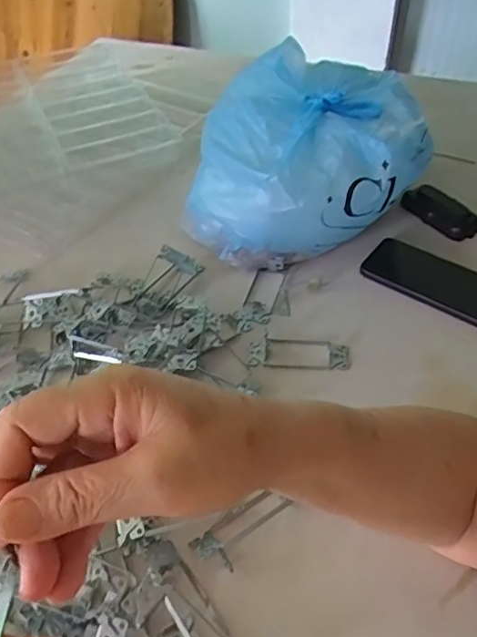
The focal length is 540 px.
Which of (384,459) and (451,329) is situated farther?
(451,329)

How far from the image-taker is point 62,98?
97.7cm

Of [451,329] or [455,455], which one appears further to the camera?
[451,329]

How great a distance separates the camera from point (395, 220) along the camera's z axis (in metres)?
0.715

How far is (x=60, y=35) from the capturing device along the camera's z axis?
1.885m

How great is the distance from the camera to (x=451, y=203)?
2.318 feet

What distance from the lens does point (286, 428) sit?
257 millimetres

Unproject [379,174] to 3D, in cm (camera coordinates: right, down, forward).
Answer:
(15.2, -15.5, 58.0)

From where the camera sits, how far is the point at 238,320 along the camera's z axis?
0.618 meters

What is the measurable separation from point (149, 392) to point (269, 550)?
259mm

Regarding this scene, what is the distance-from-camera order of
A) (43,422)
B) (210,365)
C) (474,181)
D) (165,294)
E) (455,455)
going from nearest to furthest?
1. (43,422)
2. (455,455)
3. (210,365)
4. (165,294)
5. (474,181)

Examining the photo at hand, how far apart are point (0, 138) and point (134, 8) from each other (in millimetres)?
1156

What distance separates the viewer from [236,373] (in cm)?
53.9

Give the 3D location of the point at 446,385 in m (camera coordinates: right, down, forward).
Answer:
(0.206, 0.067, 0.529)

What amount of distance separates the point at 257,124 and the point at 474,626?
1.766ft

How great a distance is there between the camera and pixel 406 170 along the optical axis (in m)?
0.588

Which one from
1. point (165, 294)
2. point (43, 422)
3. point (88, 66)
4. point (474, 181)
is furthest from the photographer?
point (88, 66)

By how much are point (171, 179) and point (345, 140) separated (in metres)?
0.317

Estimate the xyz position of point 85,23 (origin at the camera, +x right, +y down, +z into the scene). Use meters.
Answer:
(-0.521, -1.002, 1.844)

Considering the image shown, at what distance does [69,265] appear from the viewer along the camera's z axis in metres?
0.688

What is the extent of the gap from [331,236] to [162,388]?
42.6 cm

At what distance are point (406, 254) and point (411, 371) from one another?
0.202 metres

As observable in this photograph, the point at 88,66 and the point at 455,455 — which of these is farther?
the point at 88,66
